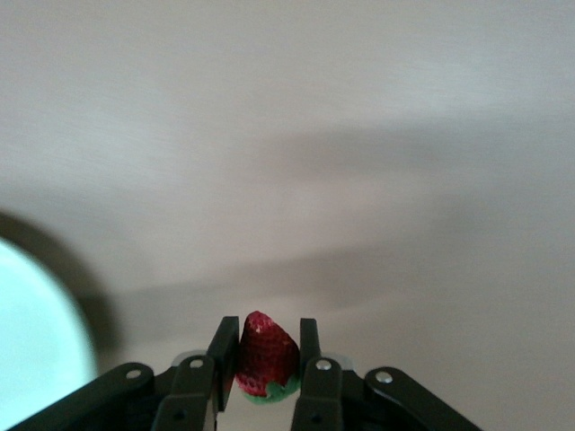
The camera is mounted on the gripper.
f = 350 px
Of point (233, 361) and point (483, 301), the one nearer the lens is point (233, 361).
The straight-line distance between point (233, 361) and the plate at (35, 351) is 0.175 meters.
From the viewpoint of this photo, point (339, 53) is 0.216 meters away.
